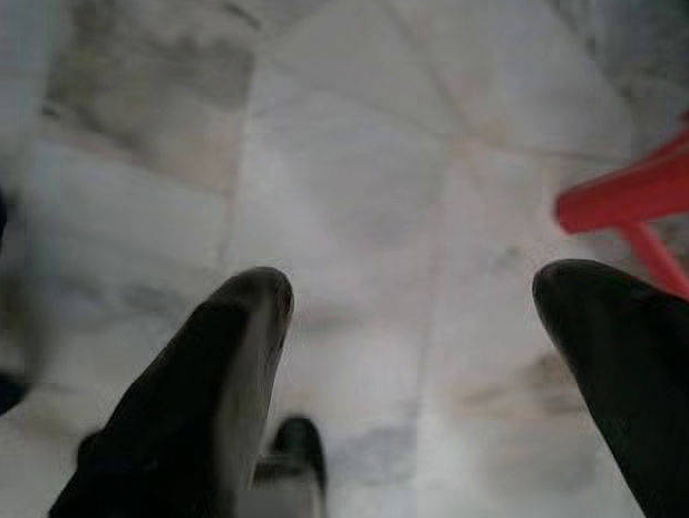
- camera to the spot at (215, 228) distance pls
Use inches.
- 25.3 inches
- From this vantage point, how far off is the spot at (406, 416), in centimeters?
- 64.3 centimeters
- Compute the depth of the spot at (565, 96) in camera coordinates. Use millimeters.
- 793 millimeters
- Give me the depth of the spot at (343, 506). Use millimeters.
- 629 millimeters
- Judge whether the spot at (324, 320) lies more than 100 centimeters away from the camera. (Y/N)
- N
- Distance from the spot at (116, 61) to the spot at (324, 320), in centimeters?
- 57.1 centimeters
